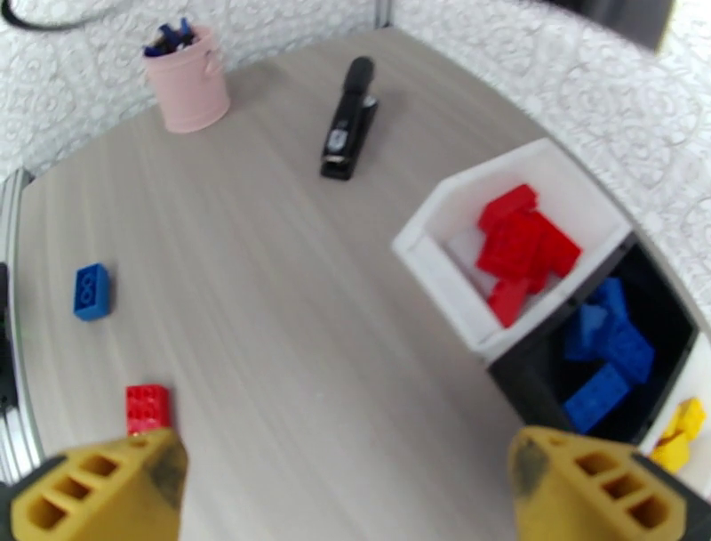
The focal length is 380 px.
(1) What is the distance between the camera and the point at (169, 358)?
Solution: 27.1 cm
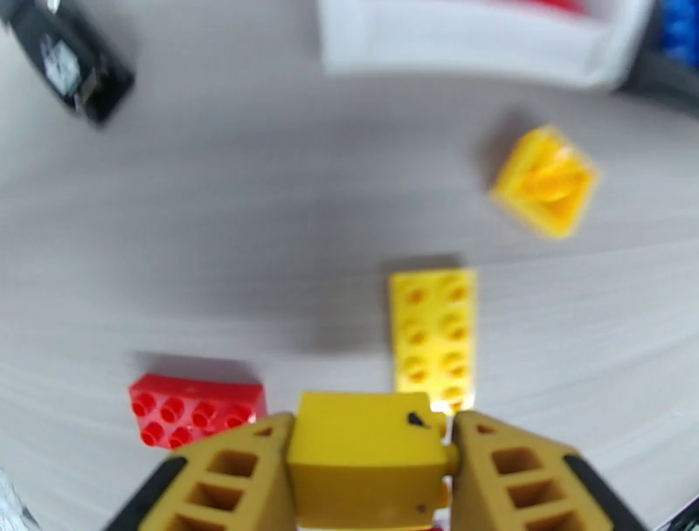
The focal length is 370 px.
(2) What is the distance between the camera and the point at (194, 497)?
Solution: 4.6 cm
